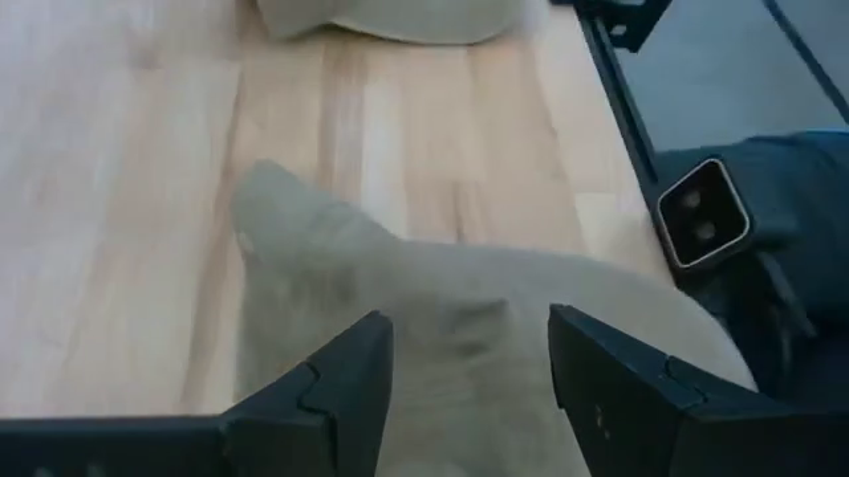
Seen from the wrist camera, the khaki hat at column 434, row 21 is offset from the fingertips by 0.3 inches to the left.
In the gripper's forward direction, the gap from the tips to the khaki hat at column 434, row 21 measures 8.4 inches.
